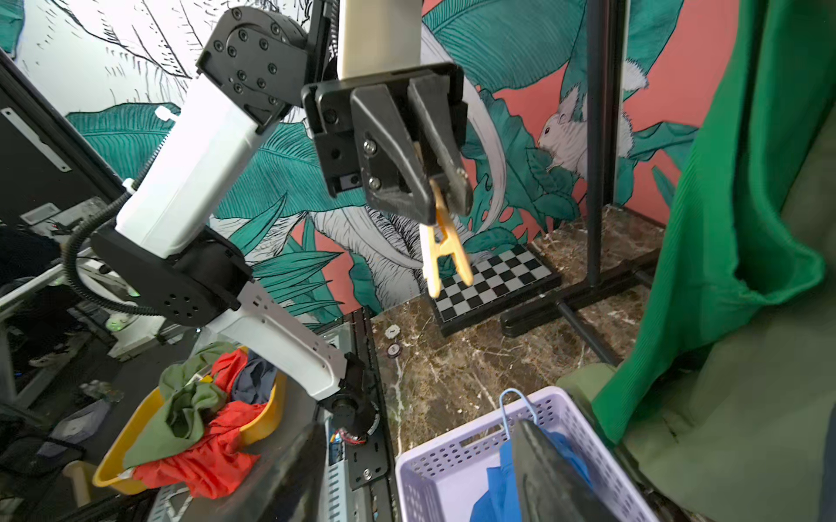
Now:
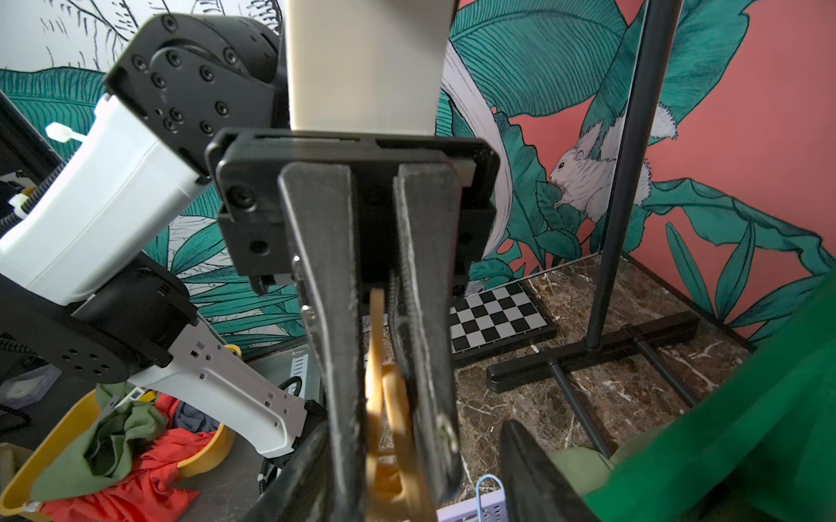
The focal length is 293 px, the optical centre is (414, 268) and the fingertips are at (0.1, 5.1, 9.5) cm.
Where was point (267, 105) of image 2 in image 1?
[303, 64]
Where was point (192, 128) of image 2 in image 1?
[252, 86]
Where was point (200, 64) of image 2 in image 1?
[259, 38]
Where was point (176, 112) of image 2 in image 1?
[242, 73]
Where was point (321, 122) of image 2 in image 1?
[358, 70]
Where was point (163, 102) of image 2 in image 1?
[234, 67]
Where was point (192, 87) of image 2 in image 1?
[254, 55]
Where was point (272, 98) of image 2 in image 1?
[306, 59]
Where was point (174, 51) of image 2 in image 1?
[243, 30]
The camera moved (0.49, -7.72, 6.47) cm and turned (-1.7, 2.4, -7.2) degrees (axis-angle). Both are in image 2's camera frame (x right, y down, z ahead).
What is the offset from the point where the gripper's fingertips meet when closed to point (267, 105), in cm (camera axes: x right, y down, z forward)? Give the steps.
In image 1: (303, 64)
Lens distortion: small, but non-square pixels can throw off triangulation
Depth by eye: about 14.4 cm
Right of the camera: about -7.2 cm
Down from the camera: about -7.5 cm
From the fingertips = (right, down, depth) - fingertips = (-7.2, -7.5, 14.4) - (0.1, 5.1, 9.5) = (-7.3, -12.6, 4.9) cm
Between the fingers? no
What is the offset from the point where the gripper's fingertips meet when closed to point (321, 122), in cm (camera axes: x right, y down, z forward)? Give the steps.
In image 1: (358, 70)
Lens distortion: small, but non-square pixels can throw off triangulation
Depth by eye: about 11.0 cm
Right of the camera: about -3.5 cm
Down from the camera: about -5.1 cm
From the fingertips = (right, down, depth) - fingertips = (-3.5, -5.1, 11.0) - (0.1, 5.1, 9.5) = (-3.6, -10.2, 1.5) cm
Between the fingers? no
